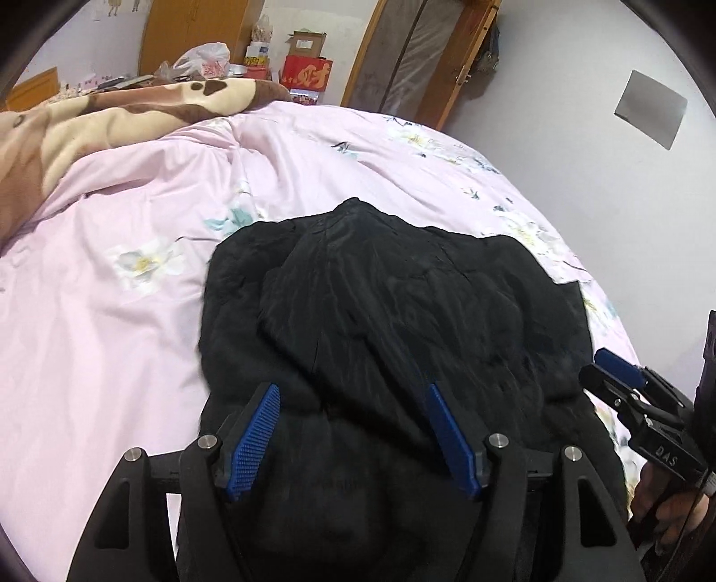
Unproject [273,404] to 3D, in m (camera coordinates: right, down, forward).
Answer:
(-0.034, 0.038, 0.104)

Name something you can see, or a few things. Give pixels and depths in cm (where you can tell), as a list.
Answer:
- black padded jacket [394,314]: 21.2 cm
- brown spotted blanket [111,116]
- pink flowered bedsheet [134,348]: 19.0 cm

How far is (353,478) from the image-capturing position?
0.155 m

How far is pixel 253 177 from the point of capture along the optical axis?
37.5 cm

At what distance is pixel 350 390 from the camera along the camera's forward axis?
18.2 centimetres

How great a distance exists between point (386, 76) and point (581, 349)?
113.82 inches

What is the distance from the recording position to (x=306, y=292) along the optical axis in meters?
0.213

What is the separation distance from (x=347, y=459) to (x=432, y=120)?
2.395 meters

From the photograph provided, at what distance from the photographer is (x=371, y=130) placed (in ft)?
2.362

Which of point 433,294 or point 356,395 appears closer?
point 356,395

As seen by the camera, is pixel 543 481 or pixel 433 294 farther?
pixel 433 294

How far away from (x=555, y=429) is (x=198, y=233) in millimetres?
461

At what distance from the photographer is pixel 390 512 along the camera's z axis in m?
0.144

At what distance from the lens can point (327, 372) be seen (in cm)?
18.7

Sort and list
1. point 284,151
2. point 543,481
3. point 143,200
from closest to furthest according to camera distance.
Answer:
point 543,481 < point 143,200 < point 284,151

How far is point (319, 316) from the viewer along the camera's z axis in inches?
8.06

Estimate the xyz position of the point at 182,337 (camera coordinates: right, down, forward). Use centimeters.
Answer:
(-15.6, 2.3, 21.1)

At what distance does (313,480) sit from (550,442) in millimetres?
231
